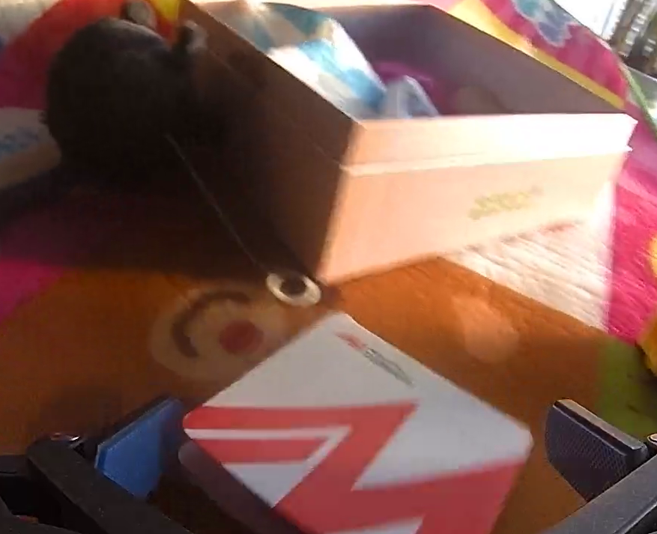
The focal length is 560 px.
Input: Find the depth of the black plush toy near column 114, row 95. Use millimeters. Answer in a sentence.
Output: The distance between the lens and the black plush toy near column 114, row 95 is 215 millimetres.
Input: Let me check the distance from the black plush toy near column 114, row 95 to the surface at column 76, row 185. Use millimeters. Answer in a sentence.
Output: The black plush toy near column 114, row 95 and the surface at column 76, row 185 are 49 millimetres apart.
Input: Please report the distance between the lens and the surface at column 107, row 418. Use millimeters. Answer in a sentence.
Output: Measured from the camera, the surface at column 107, row 418 is 155 millimetres away.
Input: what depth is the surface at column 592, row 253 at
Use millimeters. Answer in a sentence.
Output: From the lens, the surface at column 592, row 253 is about 289 millimetres away.
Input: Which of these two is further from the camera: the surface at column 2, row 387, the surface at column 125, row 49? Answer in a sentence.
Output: Of the surface at column 2, row 387 and the surface at column 125, row 49, the one farther from the camera is the surface at column 125, row 49.
